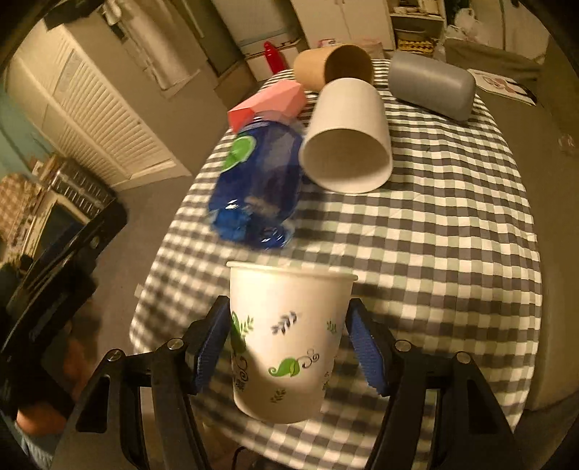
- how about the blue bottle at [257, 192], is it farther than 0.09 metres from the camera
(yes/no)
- yes
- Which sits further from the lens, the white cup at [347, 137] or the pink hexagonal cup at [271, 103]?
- the pink hexagonal cup
